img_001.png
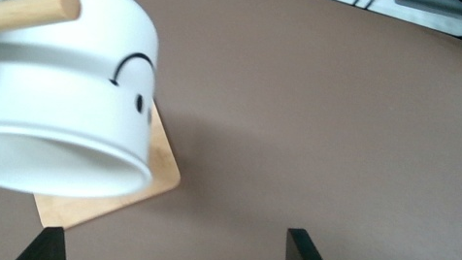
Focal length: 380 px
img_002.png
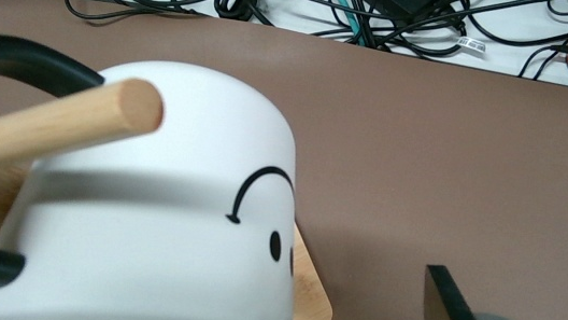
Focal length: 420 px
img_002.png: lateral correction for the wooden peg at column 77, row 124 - 3.2 centimetres left.
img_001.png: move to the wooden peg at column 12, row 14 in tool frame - 4.9 centimetres left; 9.6 centimetres up; 3.7 centimetres back.
